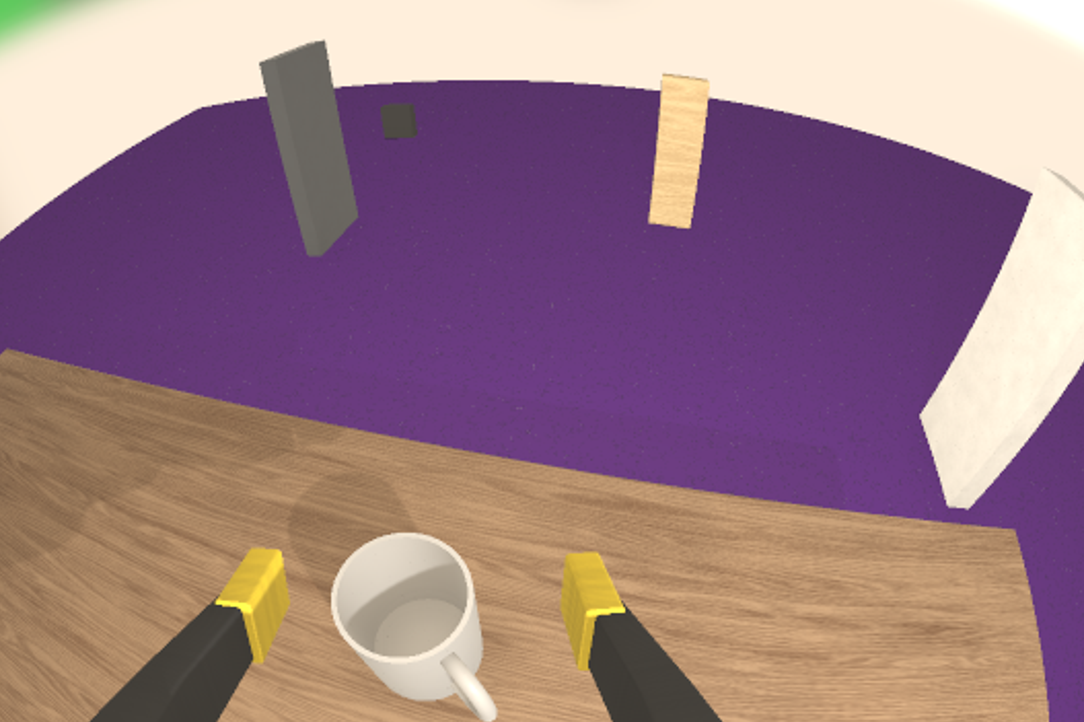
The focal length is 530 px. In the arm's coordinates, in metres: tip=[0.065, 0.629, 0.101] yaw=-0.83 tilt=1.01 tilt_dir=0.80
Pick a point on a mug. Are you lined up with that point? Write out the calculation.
Mug: pixel (412, 618)
Going straight down, the gripper lands at: (460, 685)
Gap right in the image ~ -0.040 m
Gap up in the image ~ 0.066 m
Image right, in the arm's axes = (cos(yaw), sin(yaw)) = (cos(-0.83), sin(-0.83)) = (0.675, -0.738)
Image up, in the arm's axes = (-sin(yaw), cos(yaw)) = (0.738, 0.675)
Move = gap right * image right + gap up * image up = -0.040 * (0.675, -0.738) + 0.066 * (0.738, 0.675) = (0.022, 0.074) m
Target = tip + move = (0.065, 0.629) + (0.022, 0.074) = (0.087, 0.703) m
Length of the move = sqrt(0.022**2 + 0.074**2) = 0.077 m
Lined up (within 0.02 m)? 0.077 >= 0.02, so no
